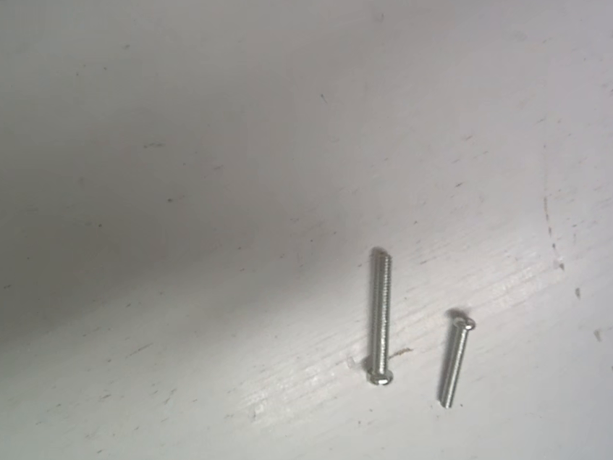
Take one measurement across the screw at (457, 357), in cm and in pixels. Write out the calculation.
Actual size ≈ 3.3 cm
Edge pixels: (450, 407), (464, 314)
Size in the image = √((464 - 450)² + (407 - 314)²) = 94 px
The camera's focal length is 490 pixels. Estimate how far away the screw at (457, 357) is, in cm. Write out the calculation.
Depth = focal length × actual size / size in the image = 490 × 3.3 / 94 = 17.2 cm
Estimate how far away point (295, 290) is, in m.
0.168
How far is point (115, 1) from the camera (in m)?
0.145
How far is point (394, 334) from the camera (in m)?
0.175
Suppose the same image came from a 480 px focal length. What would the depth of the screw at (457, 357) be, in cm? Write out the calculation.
Depth = focal length × actual size / size in the image = 480 × 3.3 / 94 = 16.9 cm
